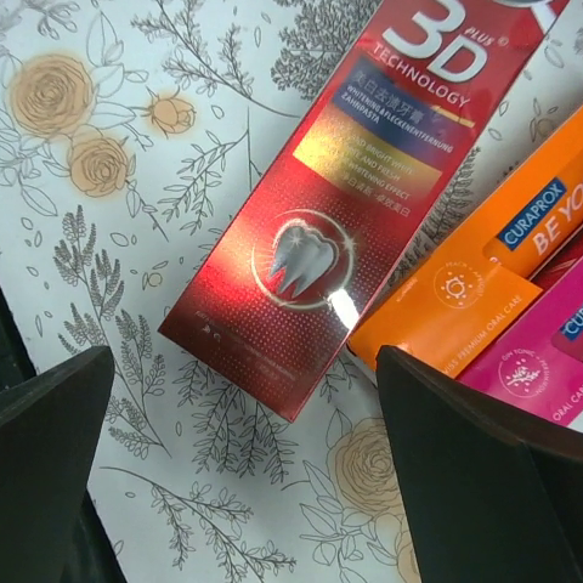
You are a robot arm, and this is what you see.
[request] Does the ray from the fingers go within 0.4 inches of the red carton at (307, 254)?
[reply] No.
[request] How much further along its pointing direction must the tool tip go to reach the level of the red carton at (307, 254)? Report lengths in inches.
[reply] 1.3 inches.
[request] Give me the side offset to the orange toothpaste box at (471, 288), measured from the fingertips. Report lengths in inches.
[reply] Right: 3.1 inches.
